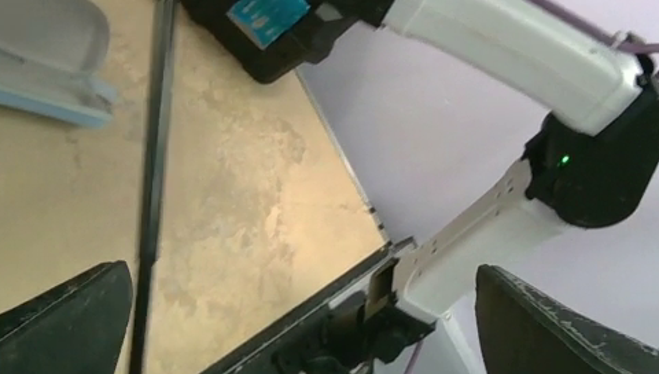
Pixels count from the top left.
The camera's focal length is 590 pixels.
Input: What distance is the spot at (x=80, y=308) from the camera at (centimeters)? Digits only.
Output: 11.7
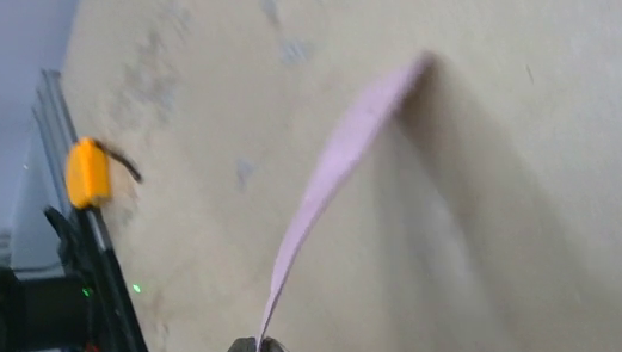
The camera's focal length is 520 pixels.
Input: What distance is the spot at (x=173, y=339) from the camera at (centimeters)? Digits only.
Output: 34.5
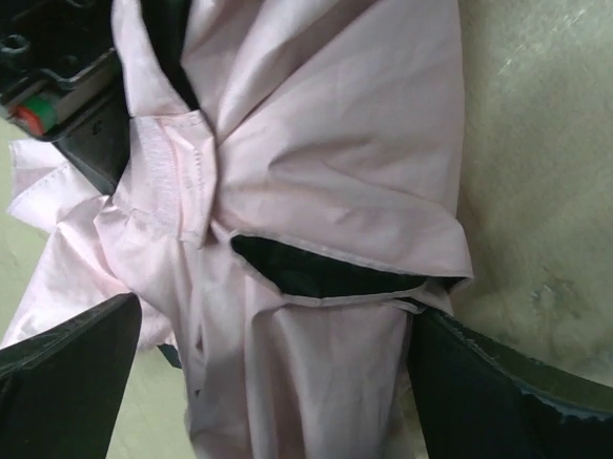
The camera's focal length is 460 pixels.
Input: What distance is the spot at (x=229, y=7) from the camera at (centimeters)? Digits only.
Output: 9.7
